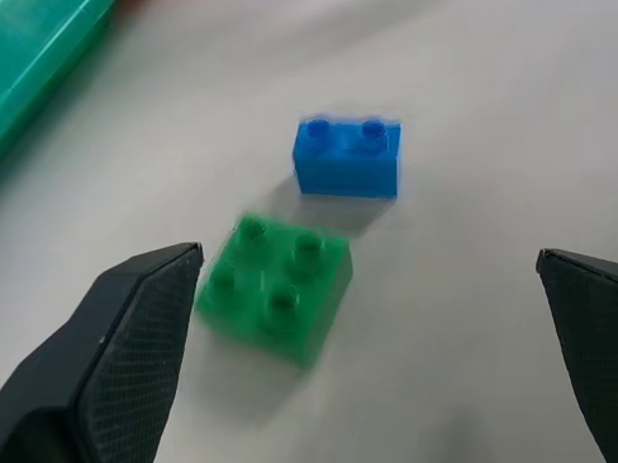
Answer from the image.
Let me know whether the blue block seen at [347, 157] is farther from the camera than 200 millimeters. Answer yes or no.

No

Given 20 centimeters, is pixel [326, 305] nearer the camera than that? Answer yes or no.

Yes

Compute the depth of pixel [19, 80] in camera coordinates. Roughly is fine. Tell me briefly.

Pixel [19, 80] has a depth from the camera of 19 centimeters.

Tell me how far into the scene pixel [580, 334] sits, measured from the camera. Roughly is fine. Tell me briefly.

Pixel [580, 334] sits 8 centimeters from the camera.

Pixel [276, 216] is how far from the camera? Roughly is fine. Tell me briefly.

The camera is separated from pixel [276, 216] by 16 centimeters.

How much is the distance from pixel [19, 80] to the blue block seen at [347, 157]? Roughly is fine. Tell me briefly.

The straight-line distance between pixel [19, 80] and the blue block seen at [347, 157] is 13 centimeters.

